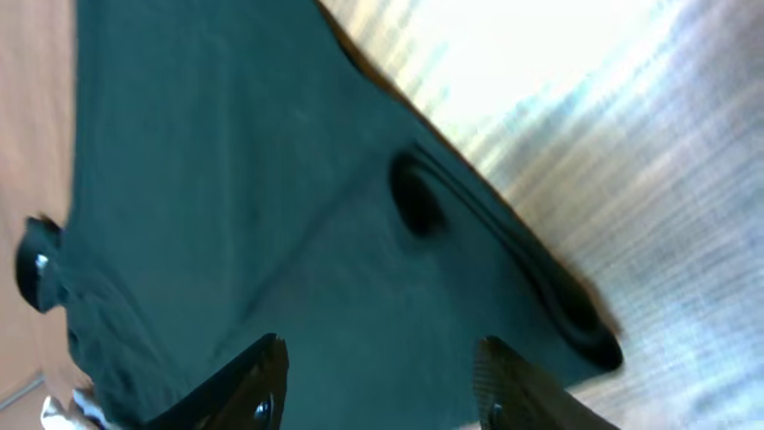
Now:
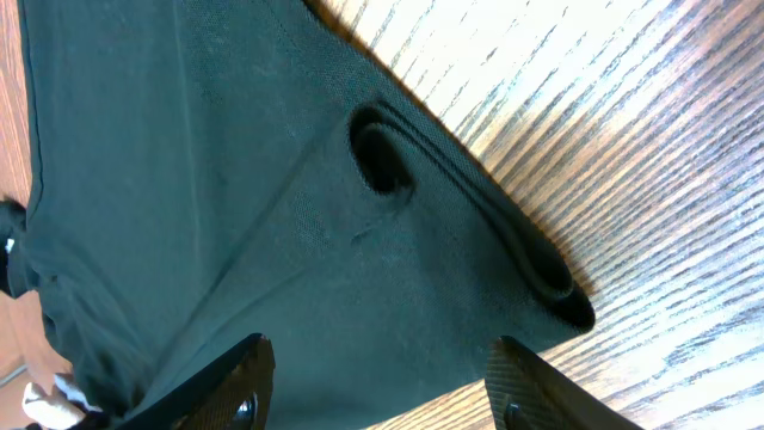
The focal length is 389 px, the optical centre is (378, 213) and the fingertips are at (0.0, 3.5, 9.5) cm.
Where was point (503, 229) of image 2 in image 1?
[532, 274]
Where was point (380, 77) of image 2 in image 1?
[414, 124]
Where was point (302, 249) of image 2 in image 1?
[334, 284]
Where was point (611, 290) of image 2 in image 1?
[640, 337]
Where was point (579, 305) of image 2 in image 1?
[607, 346]
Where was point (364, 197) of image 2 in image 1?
[399, 236]
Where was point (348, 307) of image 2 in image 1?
[375, 340]
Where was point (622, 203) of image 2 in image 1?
[645, 252]
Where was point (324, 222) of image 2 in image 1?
[357, 260]
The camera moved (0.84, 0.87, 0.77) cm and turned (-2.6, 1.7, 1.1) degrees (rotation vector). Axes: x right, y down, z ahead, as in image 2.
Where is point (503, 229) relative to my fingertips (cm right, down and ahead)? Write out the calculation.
In image 1: (532, 274)
Lens distortion: small
With the camera's turn undone = (532, 274) rotated by (2.6, -1.7, -1.1) degrees = (519, 253)
Shift in y = 253 - 229 = 24 px
Pixels from centre = 253 - 213 = 40 px
Depth = (focal length · move down - pixels from centre · move ahead) / shift = (389 · 0.87 - 40 · 0.77) / 24 = (338.43 - 30.8) / 24 = 307.63 / 24 = 12.8 cm
Right of the camera = (x - centre x) · depth / focal length = (503 - 378) · 12.8 / 389 = 4.1 cm
Down from the camera = (y - centre y) · depth / focal length = (229 - 213) · 12.8 / 389 = 0.5 cm
Offset = (right, down, depth) - fingertips = (4.1, 0.5, 12.8) - (0.0, 3.5, 9.5) = (4.1, -3.0, 3.3) cm
If I closed now, would that point be between the fingertips? no
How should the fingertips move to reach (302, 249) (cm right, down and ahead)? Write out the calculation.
In image 1: (334, 284)
Lens distortion: small
With the camera's turn undone = (334, 284) rotated by (2.6, -1.7, -1.1) degrees = (324, 267)
Shift in x = 324 - 302 = 22 px
Pixels from centre = 324 - 378 = -54 px
Depth = (focal length · move right - pixels from centre · move ahead) / shift = (389 · 0.84 - (-54) · 0.77) / 22 = (326.76 - (-41.58)) / 22 = 368.34 / 22 = 16.7 cm
Right of the camera = (x - centre x) · depth / focal length = (302 - 378) · 16.7 / 389 = -3.3 cm
Down from the camera = (y - centre y) · depth / focal length = (249 - 213) · 16.7 / 389 = 1.5 cm
Offset = (right, down, depth) - fingertips = (-3.3, 1.5, 16.7) - (0.0, 3.5, 9.5) = (-3.3, -2.0, 7.2) cm
If I closed now, would that point be between the fingertips? no
